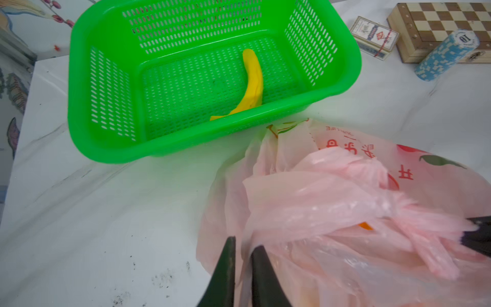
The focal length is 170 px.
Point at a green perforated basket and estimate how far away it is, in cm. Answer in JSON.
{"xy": [157, 70], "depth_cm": 34.1}
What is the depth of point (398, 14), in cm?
35.2
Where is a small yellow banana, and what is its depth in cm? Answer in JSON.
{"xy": [251, 100], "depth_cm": 27.7}
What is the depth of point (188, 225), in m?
0.253
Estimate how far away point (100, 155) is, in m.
0.189
